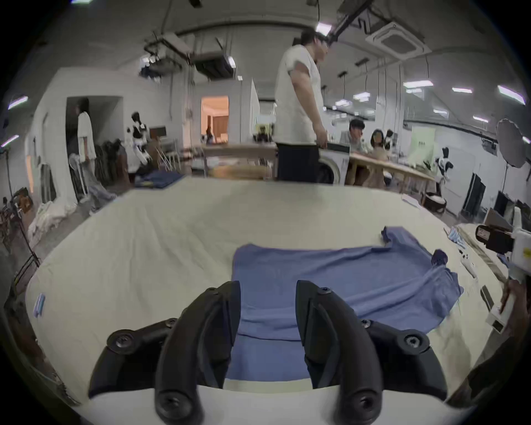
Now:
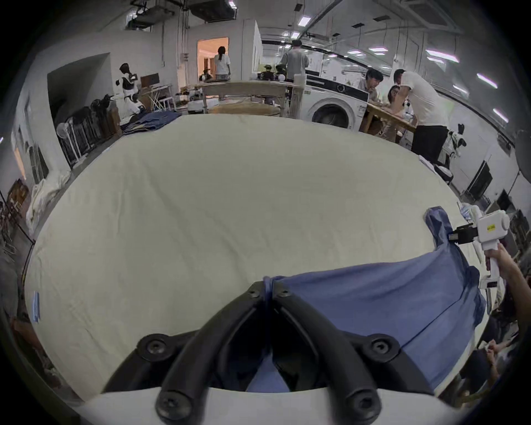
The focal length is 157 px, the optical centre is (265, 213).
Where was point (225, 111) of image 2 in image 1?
[223, 175]
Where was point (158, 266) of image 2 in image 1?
[158, 293]
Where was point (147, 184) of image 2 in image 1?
[154, 236]
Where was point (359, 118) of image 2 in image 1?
[343, 171]
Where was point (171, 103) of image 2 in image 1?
[176, 158]
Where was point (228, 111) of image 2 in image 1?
[226, 174]
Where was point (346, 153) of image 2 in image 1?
[321, 209]
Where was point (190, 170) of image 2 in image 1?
[187, 229]
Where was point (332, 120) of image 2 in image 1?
[320, 176]
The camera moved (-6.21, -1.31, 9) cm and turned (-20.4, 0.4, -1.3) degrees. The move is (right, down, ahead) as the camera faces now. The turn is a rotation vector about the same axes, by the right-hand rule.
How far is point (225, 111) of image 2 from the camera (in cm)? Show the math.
Match in image 1: (223, 175)
Lens distortion: too large to triangulate
Estimated depth: about 129.5 cm
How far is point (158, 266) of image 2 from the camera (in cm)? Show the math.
Match in image 1: (158, 293)
Lens distortion: too large to triangulate
Estimated depth: about 18.0 cm
